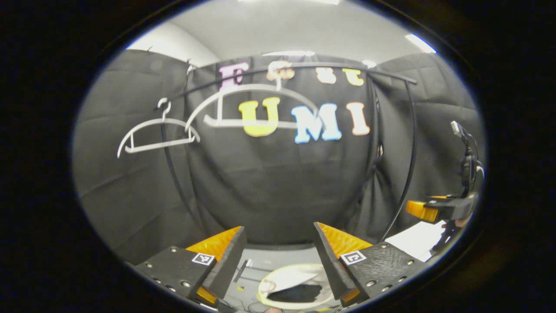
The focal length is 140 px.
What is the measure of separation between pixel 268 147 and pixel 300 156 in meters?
0.244

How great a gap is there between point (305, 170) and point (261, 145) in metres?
0.380

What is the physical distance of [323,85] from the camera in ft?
2.998

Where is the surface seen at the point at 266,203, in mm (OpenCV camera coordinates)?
(-92, 397, 1008)

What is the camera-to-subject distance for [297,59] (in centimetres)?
91.2

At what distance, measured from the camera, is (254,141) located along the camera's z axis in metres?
1.007

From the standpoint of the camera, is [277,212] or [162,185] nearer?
[162,185]

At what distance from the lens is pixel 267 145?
100.7cm

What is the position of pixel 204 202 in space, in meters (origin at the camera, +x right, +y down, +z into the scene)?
(-0.632, 0.435, 1.012)

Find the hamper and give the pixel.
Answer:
(278, 282)

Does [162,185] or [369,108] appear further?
[369,108]

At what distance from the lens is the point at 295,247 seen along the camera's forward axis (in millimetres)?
1016

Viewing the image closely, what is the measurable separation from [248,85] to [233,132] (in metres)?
0.455

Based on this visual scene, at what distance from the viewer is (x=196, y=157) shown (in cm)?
100.8

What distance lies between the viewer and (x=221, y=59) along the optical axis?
0.929 metres

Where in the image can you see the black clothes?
(295, 294)

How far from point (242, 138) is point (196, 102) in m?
0.595

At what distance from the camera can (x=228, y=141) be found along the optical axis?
100.5 centimetres
